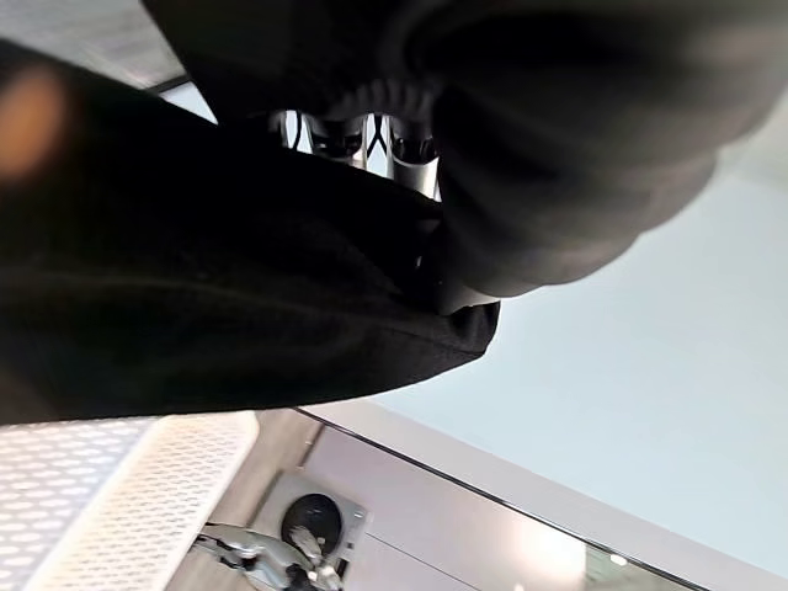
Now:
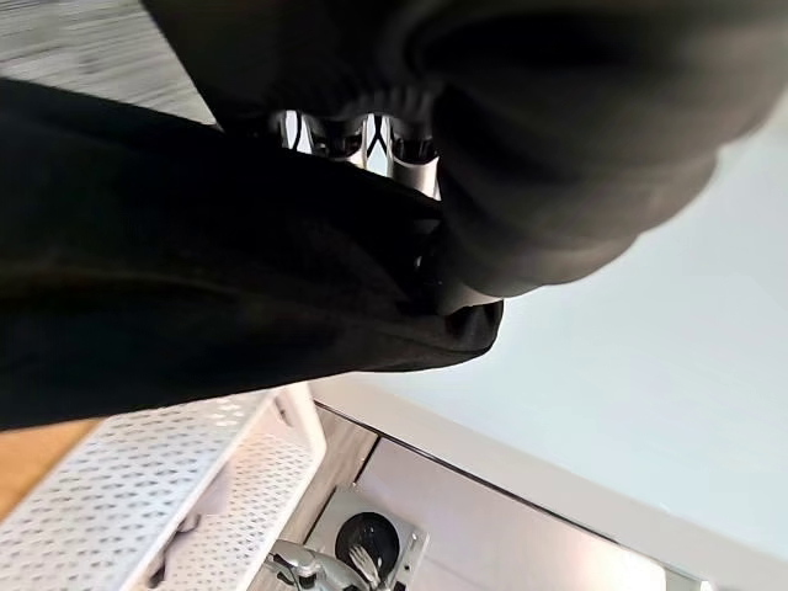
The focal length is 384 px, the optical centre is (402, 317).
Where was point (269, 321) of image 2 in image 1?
moved
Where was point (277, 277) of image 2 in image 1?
moved
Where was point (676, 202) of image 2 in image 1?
on the gripper
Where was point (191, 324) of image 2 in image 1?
moved
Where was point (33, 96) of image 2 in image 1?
moved
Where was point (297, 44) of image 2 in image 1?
on the gripper
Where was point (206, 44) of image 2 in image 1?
on the gripper
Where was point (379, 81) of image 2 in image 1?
on the gripper
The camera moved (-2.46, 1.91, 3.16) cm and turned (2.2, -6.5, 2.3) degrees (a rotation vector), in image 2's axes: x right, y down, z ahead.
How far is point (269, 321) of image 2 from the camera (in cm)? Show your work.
Match in image 1: it moved, so can't triangulate
Estimated depth ≈ 12.5 cm
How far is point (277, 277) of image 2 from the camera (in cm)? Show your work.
Match in image 1: it moved, so can't triangulate
Estimated depth ≈ 12.3 cm
